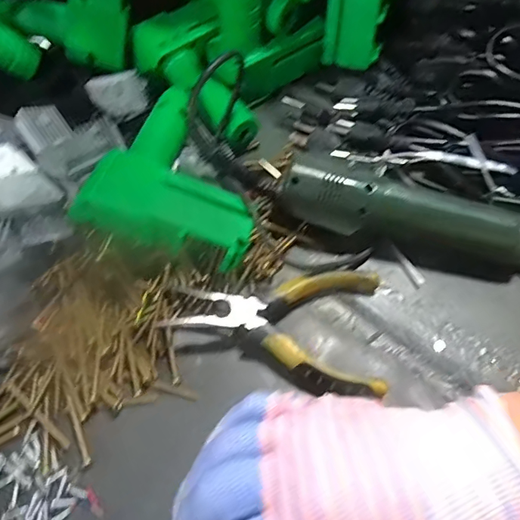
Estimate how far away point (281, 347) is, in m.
0.30
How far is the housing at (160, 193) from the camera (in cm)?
32.8
